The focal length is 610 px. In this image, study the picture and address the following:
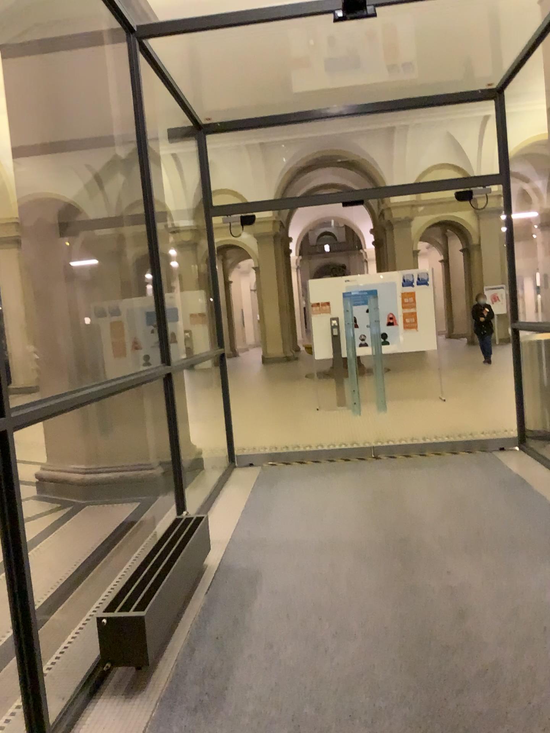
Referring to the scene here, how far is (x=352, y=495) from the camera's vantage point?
455 centimetres

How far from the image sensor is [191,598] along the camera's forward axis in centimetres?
301

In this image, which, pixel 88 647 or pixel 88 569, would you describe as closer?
pixel 88 647

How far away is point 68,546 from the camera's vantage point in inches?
159

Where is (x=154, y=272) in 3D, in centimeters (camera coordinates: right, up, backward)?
(-75, 55, -386)

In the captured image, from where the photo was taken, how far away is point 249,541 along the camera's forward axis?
3789 millimetres

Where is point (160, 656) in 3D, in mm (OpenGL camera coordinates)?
(-478, -1255, -2578)

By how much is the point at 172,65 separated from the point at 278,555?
3.31 metres

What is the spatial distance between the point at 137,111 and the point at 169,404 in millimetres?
1828

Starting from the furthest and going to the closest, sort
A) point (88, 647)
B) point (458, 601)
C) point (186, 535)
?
point (186, 535) → point (458, 601) → point (88, 647)

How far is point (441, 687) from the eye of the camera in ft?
7.21

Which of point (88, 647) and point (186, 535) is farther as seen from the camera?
point (186, 535)

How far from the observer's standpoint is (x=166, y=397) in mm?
3750

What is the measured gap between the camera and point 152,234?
3.87 m

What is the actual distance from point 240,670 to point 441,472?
290cm

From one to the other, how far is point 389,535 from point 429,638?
1.19 metres

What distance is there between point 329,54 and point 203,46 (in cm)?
91

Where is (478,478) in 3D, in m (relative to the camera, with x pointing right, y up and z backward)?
(1.55, -0.91, -4.63)

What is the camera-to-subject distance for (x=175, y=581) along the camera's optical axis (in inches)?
119

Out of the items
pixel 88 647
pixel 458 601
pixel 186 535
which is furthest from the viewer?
pixel 186 535

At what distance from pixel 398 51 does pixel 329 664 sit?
156 inches

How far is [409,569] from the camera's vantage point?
10.5 feet
